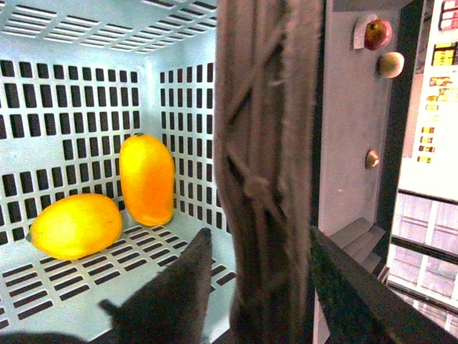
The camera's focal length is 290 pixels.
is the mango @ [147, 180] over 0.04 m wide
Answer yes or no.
Yes
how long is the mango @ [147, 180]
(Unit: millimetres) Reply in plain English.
At its longest, the mango @ [147, 180] measures roughly 109 mm.
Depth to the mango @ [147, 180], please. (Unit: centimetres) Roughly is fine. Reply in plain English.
Measured from the camera, the mango @ [147, 180] is 32 cm away.
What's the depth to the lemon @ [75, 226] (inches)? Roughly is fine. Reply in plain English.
Looking through the camera, the lemon @ [75, 226] is about 11 in away.
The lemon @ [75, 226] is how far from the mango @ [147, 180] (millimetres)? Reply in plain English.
Measured point to point, the mango @ [147, 180] and the lemon @ [75, 226] are 84 mm apart.
